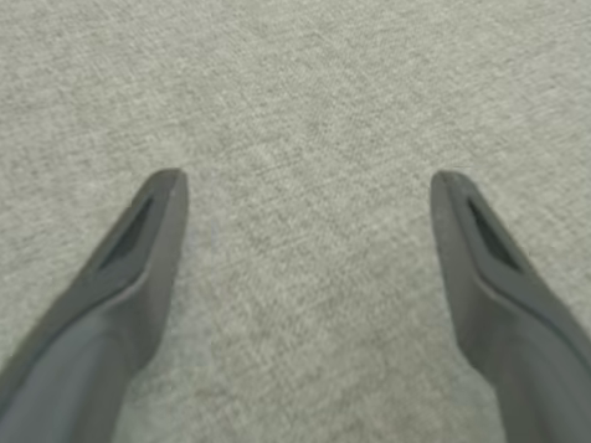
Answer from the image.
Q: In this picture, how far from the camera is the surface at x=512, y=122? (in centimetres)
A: About 14.3 cm.
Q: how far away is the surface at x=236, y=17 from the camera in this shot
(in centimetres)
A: About 16.3 cm.
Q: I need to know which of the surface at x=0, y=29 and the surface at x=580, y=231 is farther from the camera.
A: The surface at x=0, y=29.
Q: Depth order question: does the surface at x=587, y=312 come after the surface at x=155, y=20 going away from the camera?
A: No.
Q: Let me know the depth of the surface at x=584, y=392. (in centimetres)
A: About 6.6 cm.
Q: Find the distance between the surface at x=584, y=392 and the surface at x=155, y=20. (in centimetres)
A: About 13.5 cm.
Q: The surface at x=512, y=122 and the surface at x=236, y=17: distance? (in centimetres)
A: About 7.8 cm.
